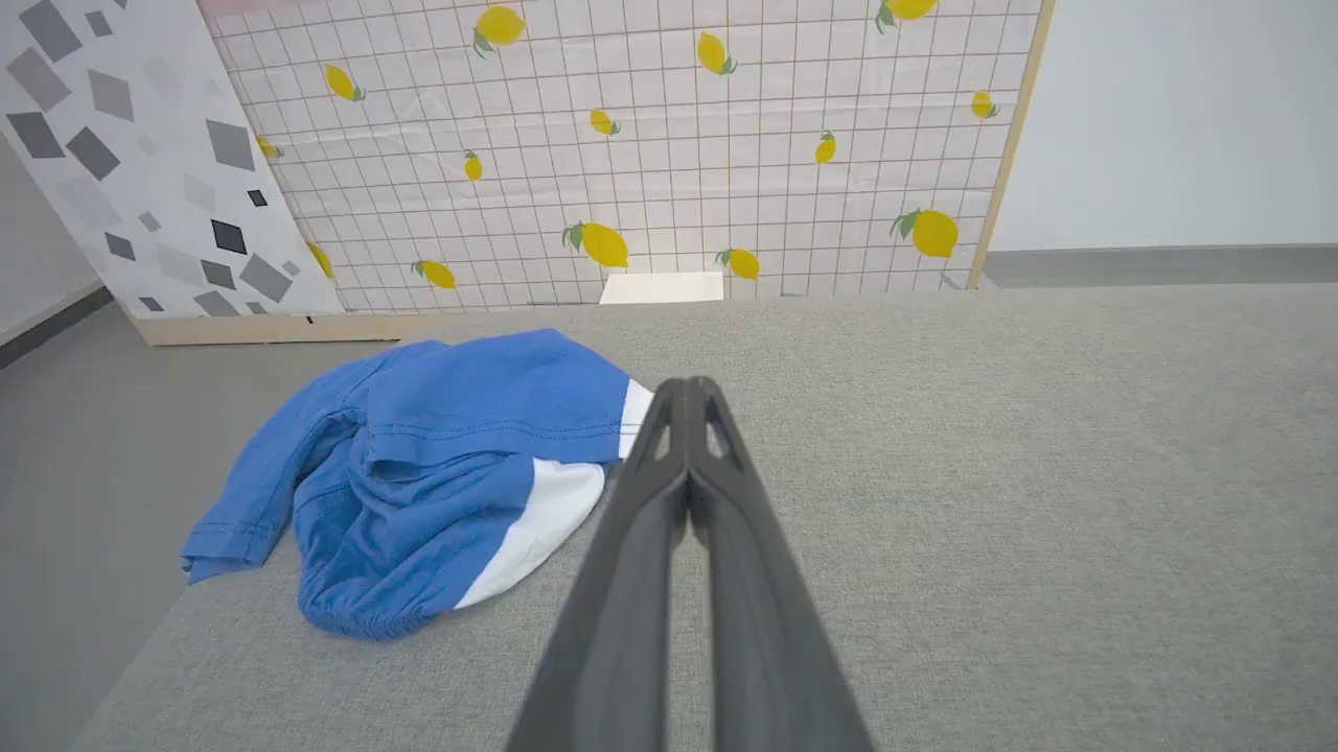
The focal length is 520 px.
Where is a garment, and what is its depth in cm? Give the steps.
Location: (439, 471)
Endpoints: (324, 630), (508, 335)
Span in the image = √((508 − 324)² + (630 − 335)²) = 348 px
Actual span ≈ 17.4 cm
Depth = focal length × actual span / span in the image = 520 × 17.4 / 348 = 26.0 cm
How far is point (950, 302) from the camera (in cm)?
43.0
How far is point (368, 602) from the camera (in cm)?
23.0
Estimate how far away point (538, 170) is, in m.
0.883
